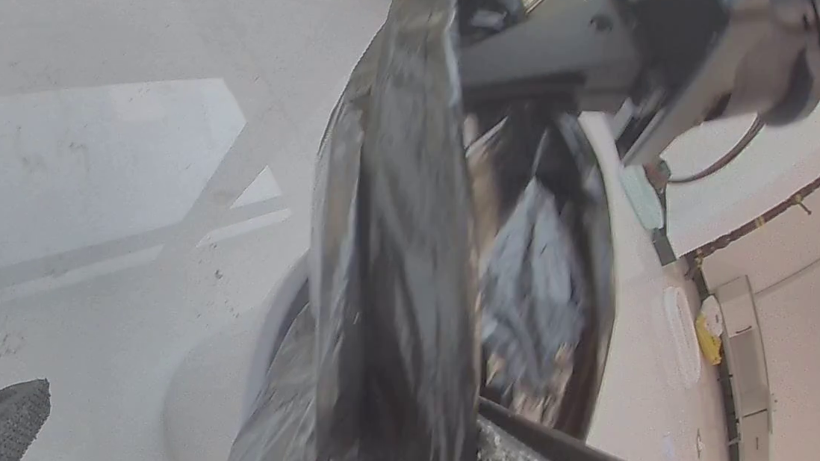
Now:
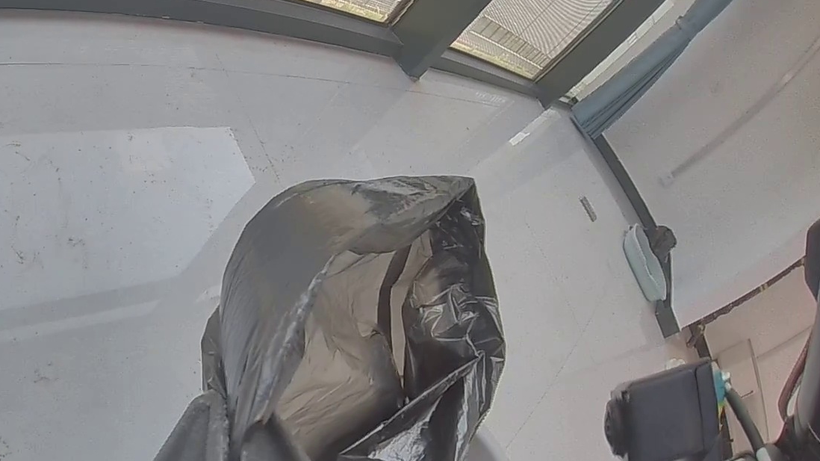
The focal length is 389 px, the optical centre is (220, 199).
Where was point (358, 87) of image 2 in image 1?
[346, 7]
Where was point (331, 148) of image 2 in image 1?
[322, 61]
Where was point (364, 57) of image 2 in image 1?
out of view
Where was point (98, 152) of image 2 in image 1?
[94, 66]
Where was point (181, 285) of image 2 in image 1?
[182, 182]
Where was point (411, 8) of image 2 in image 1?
out of view
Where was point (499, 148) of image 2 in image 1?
hidden
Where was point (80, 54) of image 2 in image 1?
out of view
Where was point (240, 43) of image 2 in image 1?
out of view
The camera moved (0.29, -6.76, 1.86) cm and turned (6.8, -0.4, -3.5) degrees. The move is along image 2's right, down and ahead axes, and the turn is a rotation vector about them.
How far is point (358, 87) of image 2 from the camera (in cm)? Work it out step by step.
Same point in image 1: (346, 7)
Lens distortion: too large to triangulate
Estimated depth ≈ 86.1 cm
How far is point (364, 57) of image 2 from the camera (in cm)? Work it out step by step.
Same point in image 1: out of view, so can't triangulate
Estimated depth ≈ 96.9 cm
